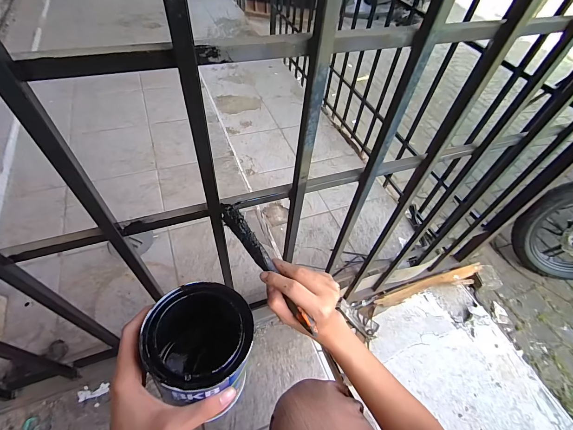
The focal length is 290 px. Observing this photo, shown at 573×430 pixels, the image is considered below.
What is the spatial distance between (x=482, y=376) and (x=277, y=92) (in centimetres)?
157.4

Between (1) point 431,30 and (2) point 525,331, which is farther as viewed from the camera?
(2) point 525,331

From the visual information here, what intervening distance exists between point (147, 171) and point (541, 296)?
66.37 inches

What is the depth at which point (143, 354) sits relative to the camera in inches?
9.58

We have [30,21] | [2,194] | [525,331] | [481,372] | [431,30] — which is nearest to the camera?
[431,30]

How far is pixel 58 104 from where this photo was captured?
1.159 metres

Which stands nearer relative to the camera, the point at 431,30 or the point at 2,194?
the point at 431,30

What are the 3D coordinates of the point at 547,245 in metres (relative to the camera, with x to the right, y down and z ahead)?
(1.235, 0.144, 1.357)

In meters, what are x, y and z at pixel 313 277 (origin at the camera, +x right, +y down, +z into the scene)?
(0.031, 0.071, 0.326)

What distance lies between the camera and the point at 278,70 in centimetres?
184.8

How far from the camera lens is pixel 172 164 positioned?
108.2cm

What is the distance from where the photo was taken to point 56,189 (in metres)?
0.934

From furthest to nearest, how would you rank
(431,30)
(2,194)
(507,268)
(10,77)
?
(507,268) → (2,194) → (431,30) → (10,77)

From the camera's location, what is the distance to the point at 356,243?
1084mm

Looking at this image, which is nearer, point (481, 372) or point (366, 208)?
point (481, 372)

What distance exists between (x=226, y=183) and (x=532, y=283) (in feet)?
4.484

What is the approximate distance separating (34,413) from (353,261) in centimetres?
90.4

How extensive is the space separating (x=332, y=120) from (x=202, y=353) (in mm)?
1380

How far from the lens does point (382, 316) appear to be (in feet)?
2.868

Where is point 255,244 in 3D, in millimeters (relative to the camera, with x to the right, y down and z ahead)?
(-37, 35, 339)

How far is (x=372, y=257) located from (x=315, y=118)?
467 millimetres

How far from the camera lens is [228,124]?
1.455 m

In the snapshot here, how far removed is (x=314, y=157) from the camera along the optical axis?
4.495 ft
